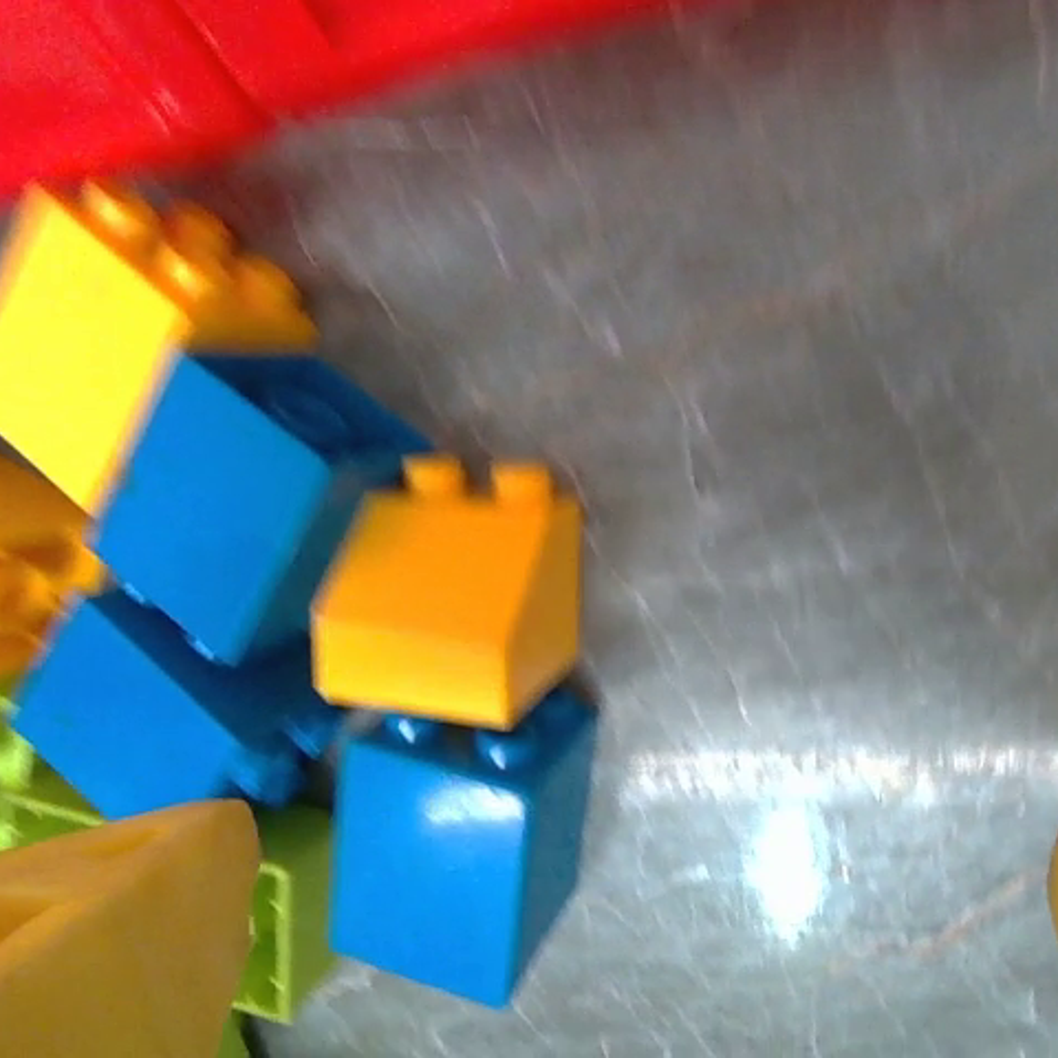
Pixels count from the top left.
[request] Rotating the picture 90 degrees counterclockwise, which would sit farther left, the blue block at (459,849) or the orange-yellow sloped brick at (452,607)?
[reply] the orange-yellow sloped brick
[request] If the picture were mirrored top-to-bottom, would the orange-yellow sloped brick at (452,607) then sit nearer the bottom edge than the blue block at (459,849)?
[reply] yes
